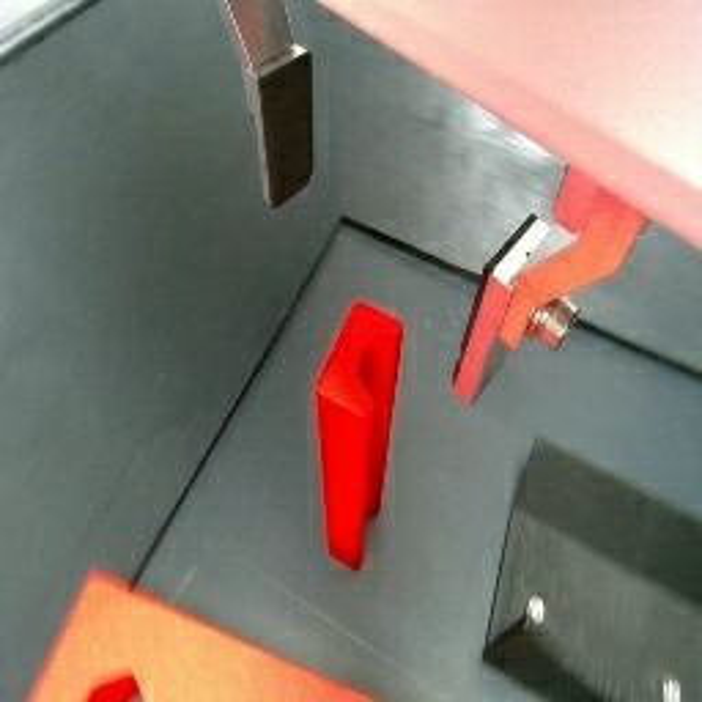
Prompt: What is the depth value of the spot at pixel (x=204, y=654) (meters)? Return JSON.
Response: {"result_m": 0.213}

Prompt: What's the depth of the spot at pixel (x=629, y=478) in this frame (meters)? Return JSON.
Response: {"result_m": 0.309}

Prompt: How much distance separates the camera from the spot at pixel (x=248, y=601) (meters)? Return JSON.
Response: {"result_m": 0.271}

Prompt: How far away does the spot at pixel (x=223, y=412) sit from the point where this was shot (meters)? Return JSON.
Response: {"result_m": 0.320}

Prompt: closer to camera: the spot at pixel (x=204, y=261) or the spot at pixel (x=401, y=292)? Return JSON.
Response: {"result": "spot at pixel (x=204, y=261)"}

